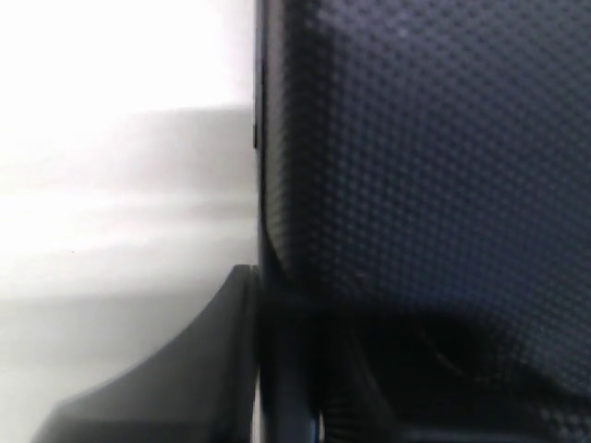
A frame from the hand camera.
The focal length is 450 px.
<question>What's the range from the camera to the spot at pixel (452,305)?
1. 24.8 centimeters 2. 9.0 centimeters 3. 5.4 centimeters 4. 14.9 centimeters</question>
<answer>2.</answer>
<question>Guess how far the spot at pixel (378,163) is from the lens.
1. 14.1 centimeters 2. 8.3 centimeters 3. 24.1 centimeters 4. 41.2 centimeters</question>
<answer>2.</answer>
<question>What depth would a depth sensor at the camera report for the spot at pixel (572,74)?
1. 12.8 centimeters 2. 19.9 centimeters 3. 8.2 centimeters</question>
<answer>3.</answer>
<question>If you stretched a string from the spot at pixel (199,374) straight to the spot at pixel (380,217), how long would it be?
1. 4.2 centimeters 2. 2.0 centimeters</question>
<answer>1.</answer>
